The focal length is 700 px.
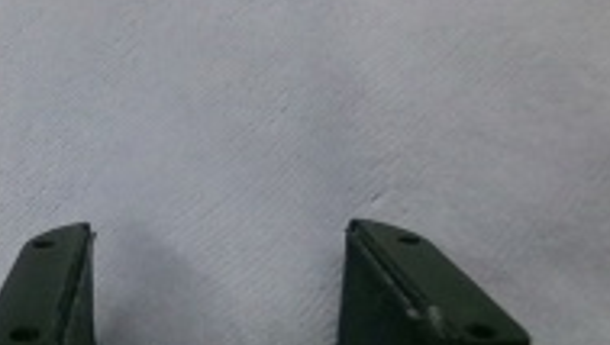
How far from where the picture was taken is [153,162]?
15.4 centimetres

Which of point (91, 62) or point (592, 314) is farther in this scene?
point (91, 62)

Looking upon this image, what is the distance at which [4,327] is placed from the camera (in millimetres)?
74

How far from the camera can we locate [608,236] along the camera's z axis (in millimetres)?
150

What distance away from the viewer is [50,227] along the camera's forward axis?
14.5cm

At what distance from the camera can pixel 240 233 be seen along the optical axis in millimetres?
146

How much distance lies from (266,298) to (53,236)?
4.4 centimetres

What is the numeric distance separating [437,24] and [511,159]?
0.038 meters

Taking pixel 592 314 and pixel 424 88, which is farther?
pixel 424 88

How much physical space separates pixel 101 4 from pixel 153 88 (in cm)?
3.1

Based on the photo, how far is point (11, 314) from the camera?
0.076 m

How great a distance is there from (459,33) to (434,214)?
0.047 meters

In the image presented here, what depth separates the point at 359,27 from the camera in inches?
6.83

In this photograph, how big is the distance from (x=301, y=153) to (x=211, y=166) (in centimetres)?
2.0

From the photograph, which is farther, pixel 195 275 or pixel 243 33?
pixel 243 33

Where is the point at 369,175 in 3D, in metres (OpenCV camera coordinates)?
(0.013, 0.001, 0.153)

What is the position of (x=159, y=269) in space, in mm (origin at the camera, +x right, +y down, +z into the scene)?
(-30, 20, 141)

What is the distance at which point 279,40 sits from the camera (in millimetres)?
171

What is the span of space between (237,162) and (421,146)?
3.9 centimetres

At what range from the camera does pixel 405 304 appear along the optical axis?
88 millimetres

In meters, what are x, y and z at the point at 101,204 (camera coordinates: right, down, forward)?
(-0.044, 0.007, 0.148)
